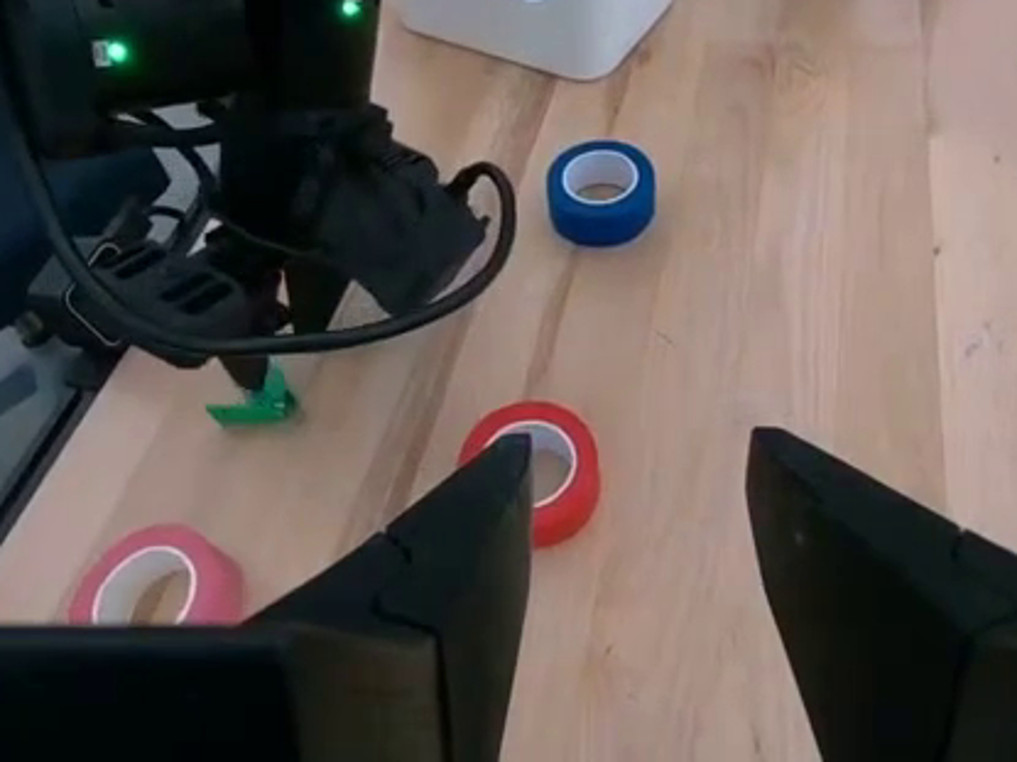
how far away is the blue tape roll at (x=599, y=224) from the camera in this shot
431 millimetres
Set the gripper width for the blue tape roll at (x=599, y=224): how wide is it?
59 millimetres
